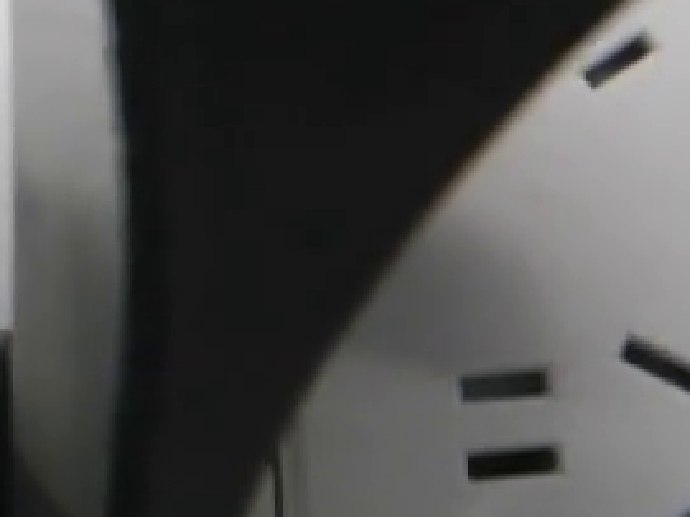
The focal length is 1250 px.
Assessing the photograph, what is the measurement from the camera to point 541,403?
0.358 feet

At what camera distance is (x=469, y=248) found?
111 mm

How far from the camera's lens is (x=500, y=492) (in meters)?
0.108

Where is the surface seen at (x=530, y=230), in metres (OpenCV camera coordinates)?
(0.017, -0.002, 0.112)

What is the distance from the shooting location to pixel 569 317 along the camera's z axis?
11.0 cm

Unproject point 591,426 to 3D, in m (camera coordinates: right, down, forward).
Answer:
(0.021, 0.014, 0.109)

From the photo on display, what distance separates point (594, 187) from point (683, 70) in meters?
0.015

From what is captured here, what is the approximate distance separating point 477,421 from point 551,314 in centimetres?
1.1

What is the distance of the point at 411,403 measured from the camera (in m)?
0.108

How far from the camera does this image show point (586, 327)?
4.35 inches

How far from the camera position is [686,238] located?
113mm

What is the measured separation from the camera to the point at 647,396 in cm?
11.0

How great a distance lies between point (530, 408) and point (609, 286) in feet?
0.043

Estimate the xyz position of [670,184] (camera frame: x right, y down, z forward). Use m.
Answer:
(0.030, -0.007, 0.114)

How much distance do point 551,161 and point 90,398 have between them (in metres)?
0.045

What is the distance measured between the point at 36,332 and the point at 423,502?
3.6 centimetres

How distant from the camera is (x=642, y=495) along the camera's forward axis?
108 millimetres
